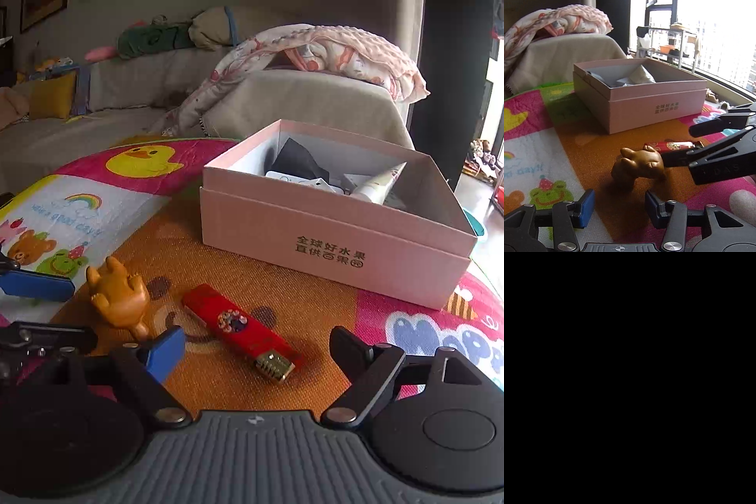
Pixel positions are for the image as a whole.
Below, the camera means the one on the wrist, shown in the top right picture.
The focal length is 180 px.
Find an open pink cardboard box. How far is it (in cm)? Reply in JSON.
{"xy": [643, 110], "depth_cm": 25.0}
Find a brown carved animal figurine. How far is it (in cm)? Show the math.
Position in the image: (638, 165)
Opposite edges: (611, 173), (662, 158)
Span in the image = sqrt((662 - 611)**2 + (173 - 158)**2) = 53 px
Actual span ~ 4.9 cm
Distance = focal length * actual span / span in the image = 180 * 4.9 / 53 = 16.6 cm
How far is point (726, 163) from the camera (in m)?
0.122
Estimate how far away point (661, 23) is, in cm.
231.6
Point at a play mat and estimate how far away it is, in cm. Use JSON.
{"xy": [511, 146], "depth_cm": 22.3}
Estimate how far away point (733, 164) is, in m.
0.118
